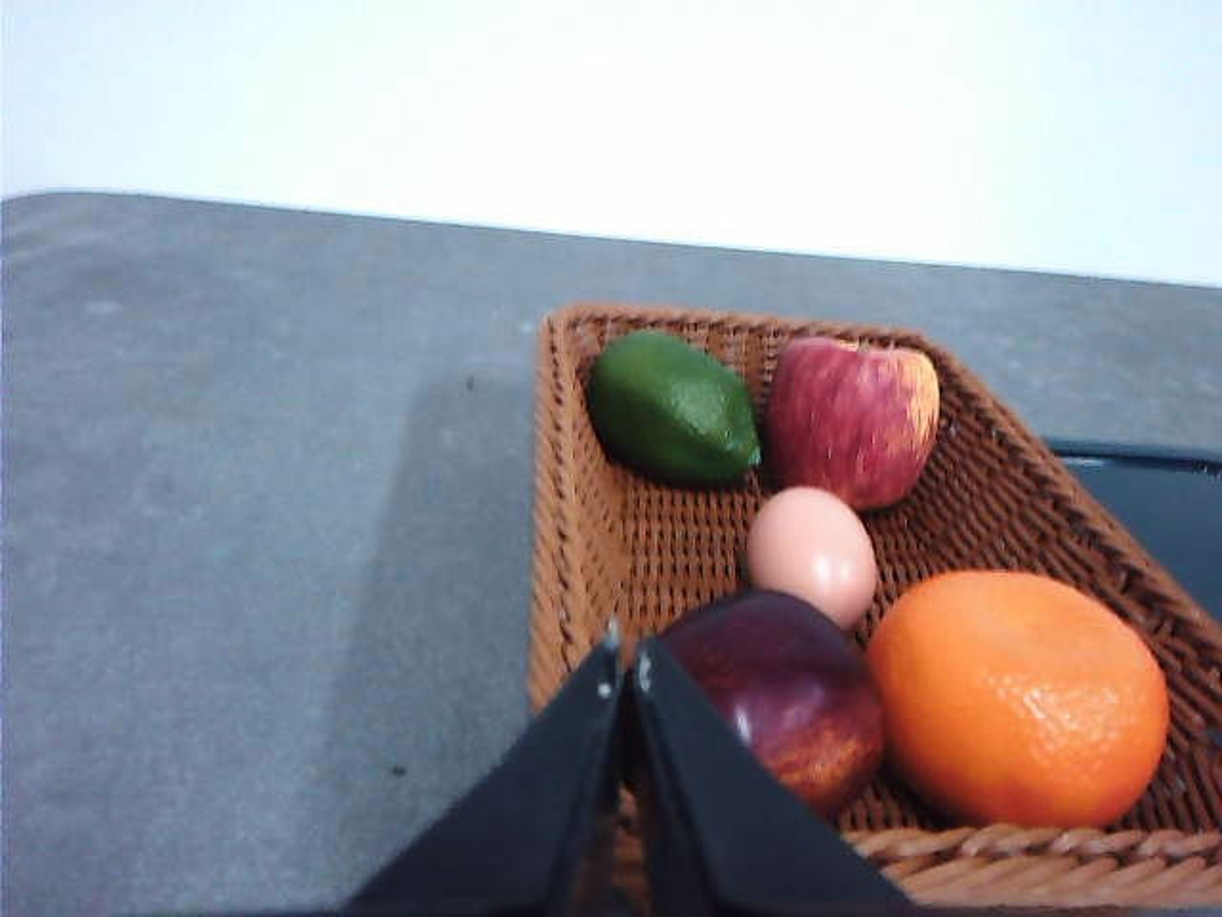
To move the red apple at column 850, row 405 toward the middle of the image, do I slide it right or left?
Answer: left
If a marble started at the red apple and rolled straight toward the left edge of the photo, would it cross the photo's centre line?
Answer: yes
